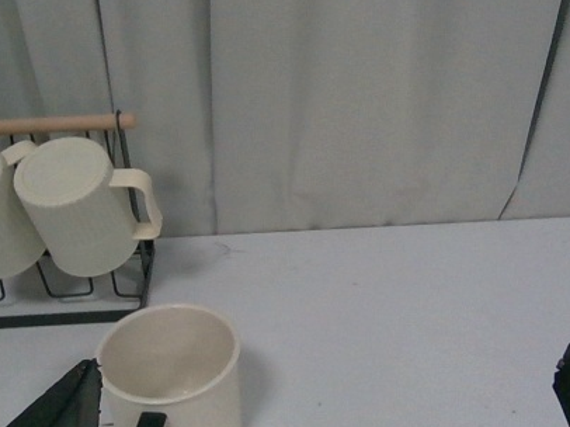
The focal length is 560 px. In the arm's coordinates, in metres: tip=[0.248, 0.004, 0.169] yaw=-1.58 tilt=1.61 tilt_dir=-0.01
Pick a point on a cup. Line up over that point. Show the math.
Cup: at (167, 360)
Where the gripper would land: below the picture
Gap right in the picture: about -0.087 m
Gap up in the picture: about 0.256 m
Picture right, in the arm's axes = (cos(yaw), sin(yaw)) = (cos(-1.58), sin(-1.58)) = (-0.009, -1.000)
Picture up, in the arm's axes = (-sin(yaw), cos(yaw)) = (1.000, -0.009)
Move = gap right * picture right + gap up * picture up = -0.087 * (-0.009, -1.000) + 0.256 * (1.000, -0.009) = (0.257, 0.085) m
Goal = tip + move = (0.248, 0.004) + (0.257, 0.085) = (0.505, 0.089) m
Length of the move = sqrt(0.257^2 + 0.085^2) = 0.271 m
Already lined up (within 0.02 m)? 0.271 >= 0.02, so no
